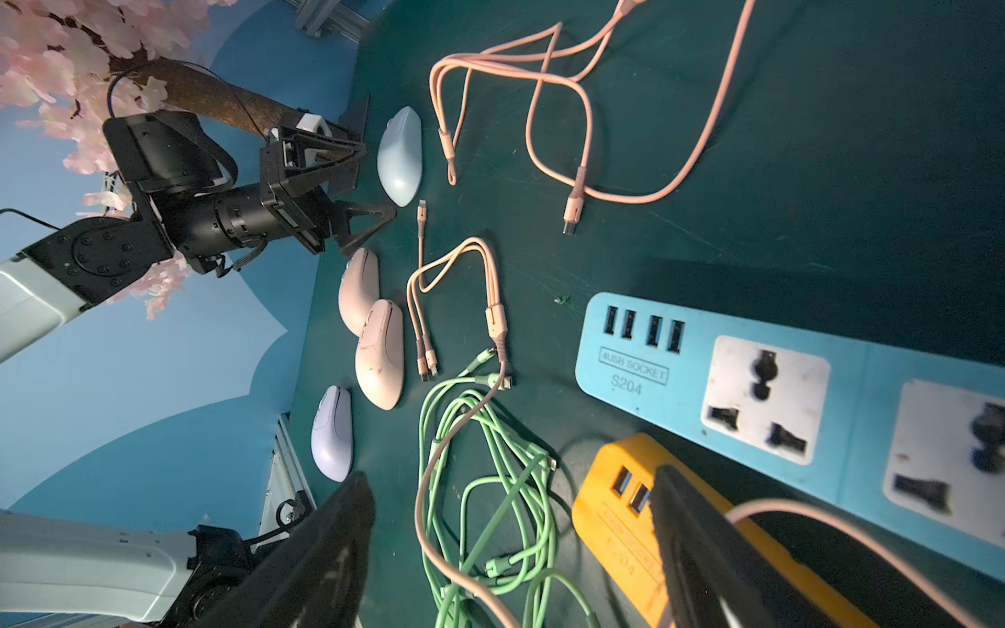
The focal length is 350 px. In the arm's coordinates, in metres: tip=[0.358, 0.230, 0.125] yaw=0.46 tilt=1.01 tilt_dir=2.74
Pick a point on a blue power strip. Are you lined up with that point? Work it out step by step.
Blue power strip: pixel (762, 391)
Where the gripper would land if lowered vertically: (673, 448)
Error right in the picture: about 0.046 m
Error up in the picture: about 0.025 m
Picture right, in the arm's axes = (cos(yaw), sin(yaw)) = (cos(0.46), sin(0.46)) = (0.896, 0.444)
Picture up, in the arm's axes = (-sin(yaw), cos(yaw)) = (-0.444, 0.896)
Move = error right * picture right + error up * picture up = 0.046 * (0.896, 0.444) + 0.025 * (-0.444, 0.896) = (0.030, 0.043) m
Goal = tip + move = (0.358, 0.230) + (0.030, 0.043) = (0.388, 0.273) m
Length of the move = sqrt(0.030^2 + 0.043^2) = 0.052 m
Lined up (within 0.02 m)? 0.052 >= 0.02, so no
